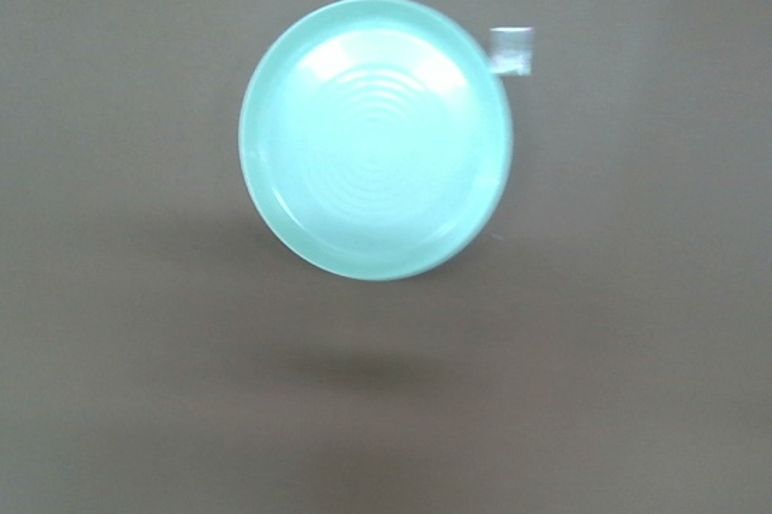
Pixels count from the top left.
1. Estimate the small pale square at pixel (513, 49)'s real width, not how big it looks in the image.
3 cm
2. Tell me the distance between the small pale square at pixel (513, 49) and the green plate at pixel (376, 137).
11 cm
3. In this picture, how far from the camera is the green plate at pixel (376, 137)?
38 cm
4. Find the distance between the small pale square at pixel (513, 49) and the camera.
36 cm
